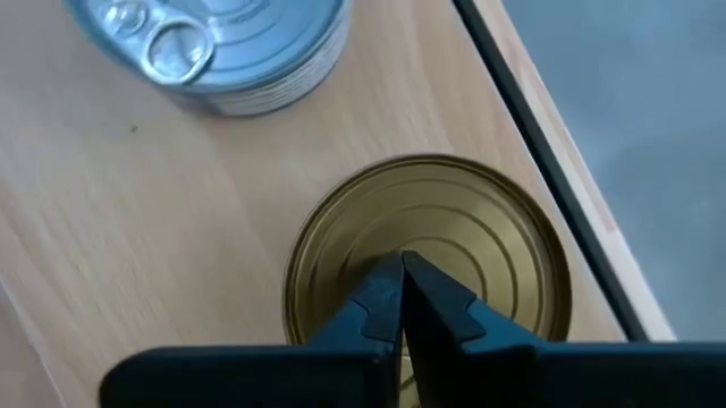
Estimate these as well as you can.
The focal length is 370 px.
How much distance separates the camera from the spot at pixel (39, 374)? Around 12.8 cm.
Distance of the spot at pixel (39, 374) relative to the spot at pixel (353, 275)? That's roughly 11.6 cm.
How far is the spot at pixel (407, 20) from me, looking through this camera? Looks like 14.0 cm.
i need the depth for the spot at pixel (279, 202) I'd say 13.5 cm.
